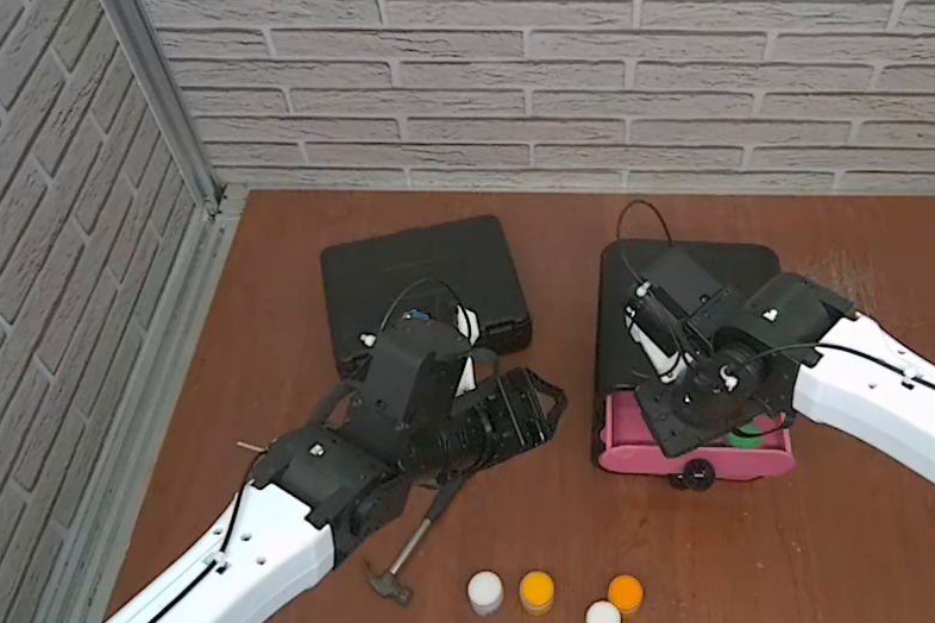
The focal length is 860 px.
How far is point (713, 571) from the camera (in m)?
0.897
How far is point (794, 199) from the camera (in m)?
1.237
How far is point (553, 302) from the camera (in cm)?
111.4
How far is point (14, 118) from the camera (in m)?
0.837
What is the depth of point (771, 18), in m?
1.053
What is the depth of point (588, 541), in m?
0.914
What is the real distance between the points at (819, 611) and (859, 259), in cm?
48.8
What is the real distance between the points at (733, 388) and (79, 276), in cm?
76.5
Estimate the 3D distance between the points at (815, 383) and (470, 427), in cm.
27.6
